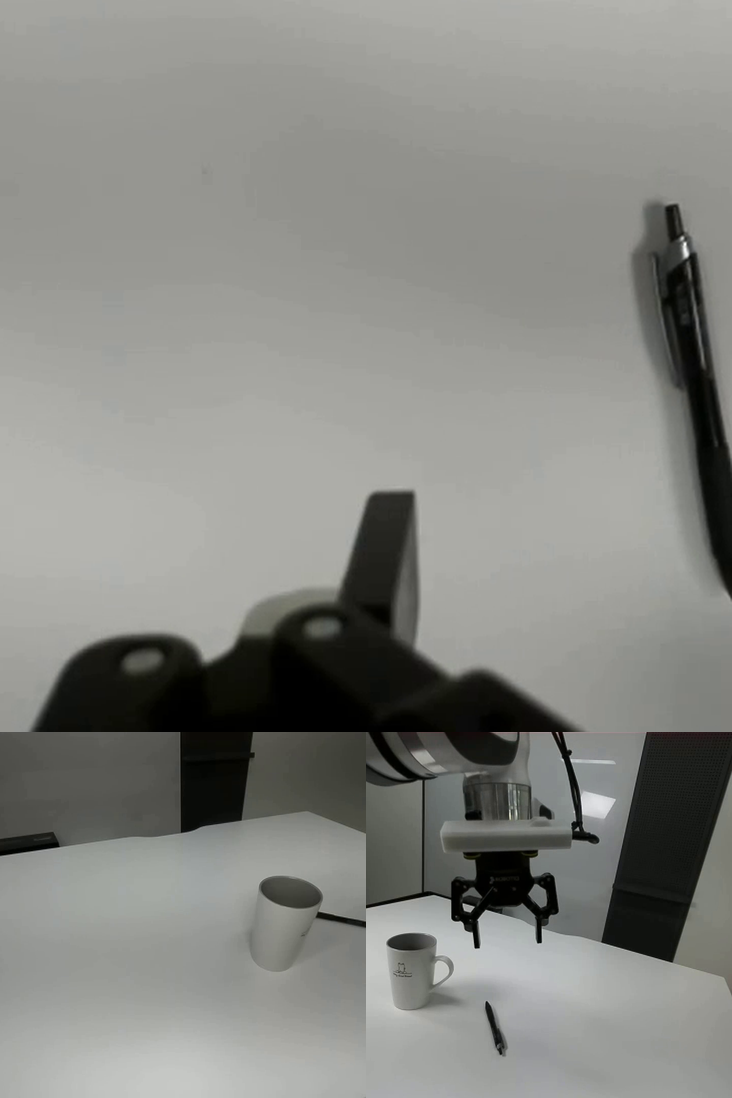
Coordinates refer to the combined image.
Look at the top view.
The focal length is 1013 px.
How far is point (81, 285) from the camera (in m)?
0.369
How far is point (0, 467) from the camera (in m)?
0.398
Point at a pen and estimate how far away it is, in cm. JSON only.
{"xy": [698, 380], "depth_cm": 33.7}
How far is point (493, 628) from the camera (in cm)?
38.5
